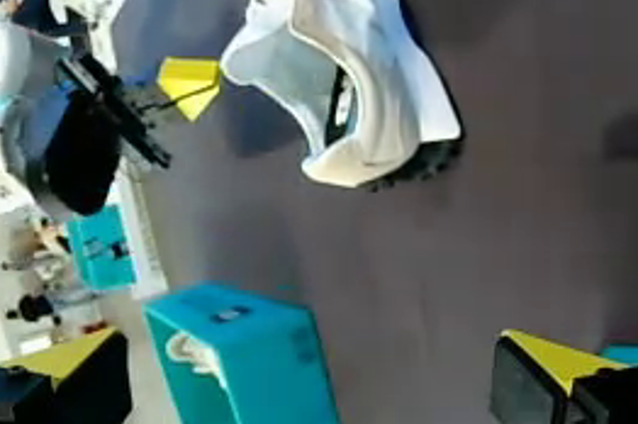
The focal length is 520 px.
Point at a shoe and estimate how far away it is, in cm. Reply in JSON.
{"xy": [342, 37], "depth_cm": 37.4}
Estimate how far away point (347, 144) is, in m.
0.380
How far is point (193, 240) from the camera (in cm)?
96.4
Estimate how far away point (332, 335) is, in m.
0.617
